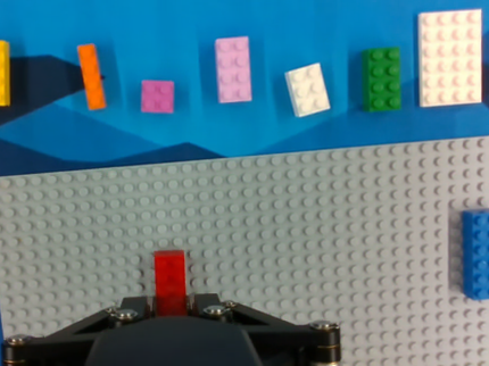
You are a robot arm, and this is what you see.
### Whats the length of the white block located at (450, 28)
4.8 centimetres

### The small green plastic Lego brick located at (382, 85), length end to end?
3.2 centimetres

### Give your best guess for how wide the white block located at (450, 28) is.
3.3 centimetres

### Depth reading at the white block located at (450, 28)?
26.9 centimetres

